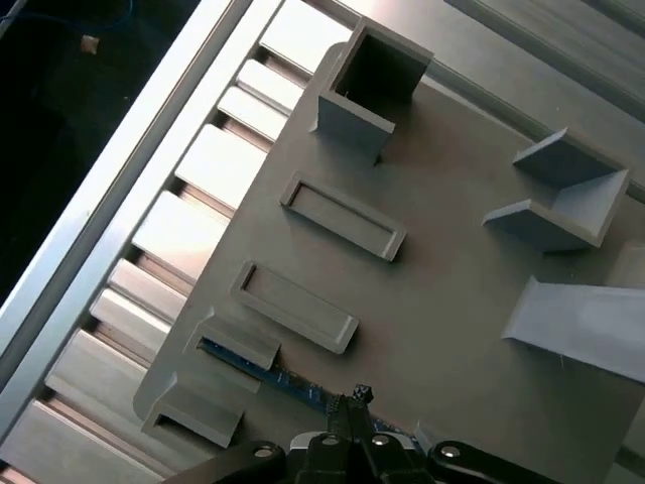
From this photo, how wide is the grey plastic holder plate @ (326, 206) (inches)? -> 0.7
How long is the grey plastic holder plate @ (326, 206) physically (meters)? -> 0.057
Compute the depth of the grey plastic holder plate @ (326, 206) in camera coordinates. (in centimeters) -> 18.3
